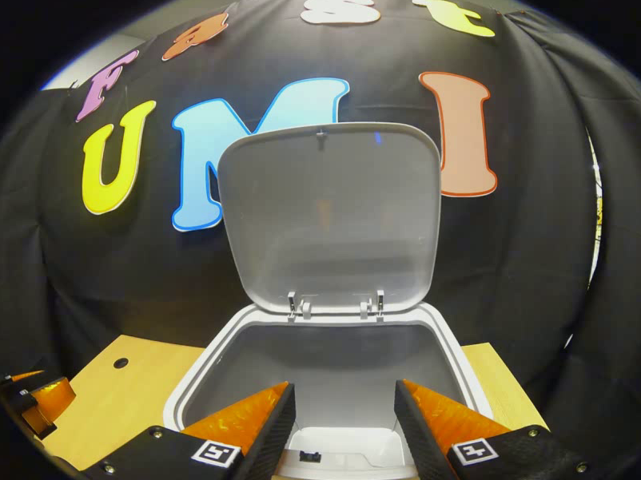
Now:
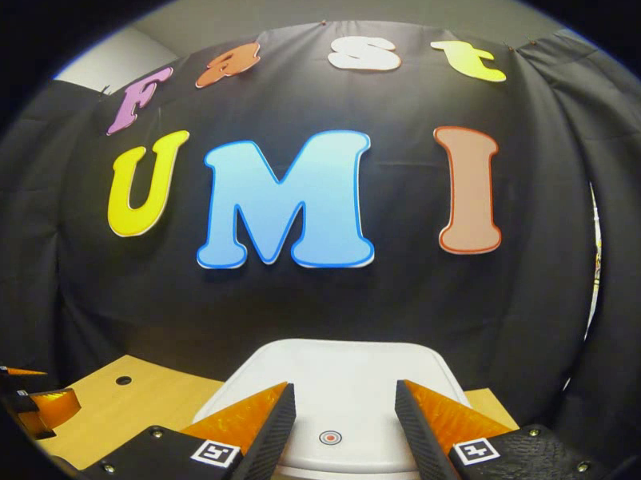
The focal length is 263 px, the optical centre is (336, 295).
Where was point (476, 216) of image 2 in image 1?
[470, 160]
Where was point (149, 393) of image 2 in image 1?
[147, 372]
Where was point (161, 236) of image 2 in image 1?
[135, 207]
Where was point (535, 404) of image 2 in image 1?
[537, 360]
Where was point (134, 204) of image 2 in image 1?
[106, 180]
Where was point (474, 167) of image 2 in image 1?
[465, 111]
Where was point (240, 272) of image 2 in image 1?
[218, 231]
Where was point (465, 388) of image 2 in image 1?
[464, 344]
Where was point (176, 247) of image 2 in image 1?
[151, 216]
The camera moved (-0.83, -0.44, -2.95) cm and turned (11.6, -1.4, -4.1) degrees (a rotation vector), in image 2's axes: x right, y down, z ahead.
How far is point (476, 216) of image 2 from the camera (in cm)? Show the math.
Match in image 1: (470, 160)
Lens distortion: too large to triangulate
Depth ≈ 43.0 cm
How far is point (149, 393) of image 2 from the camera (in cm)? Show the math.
Match in image 1: (147, 372)
Lens distortion: too large to triangulate
Depth ≈ 48.7 cm
